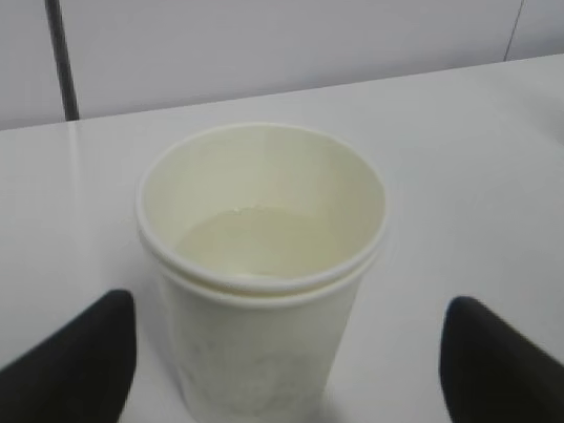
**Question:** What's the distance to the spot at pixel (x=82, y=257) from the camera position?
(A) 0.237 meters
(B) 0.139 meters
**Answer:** A

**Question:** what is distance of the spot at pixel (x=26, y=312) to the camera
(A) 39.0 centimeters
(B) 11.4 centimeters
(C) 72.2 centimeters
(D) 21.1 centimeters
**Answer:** D

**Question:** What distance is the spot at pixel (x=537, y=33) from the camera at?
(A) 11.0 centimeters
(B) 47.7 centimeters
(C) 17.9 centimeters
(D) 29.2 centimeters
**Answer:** B

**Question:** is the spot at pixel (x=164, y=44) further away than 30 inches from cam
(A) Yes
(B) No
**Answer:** B

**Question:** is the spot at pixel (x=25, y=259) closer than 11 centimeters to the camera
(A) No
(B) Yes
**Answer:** A

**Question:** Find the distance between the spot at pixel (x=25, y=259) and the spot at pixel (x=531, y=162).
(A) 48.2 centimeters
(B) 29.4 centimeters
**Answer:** B

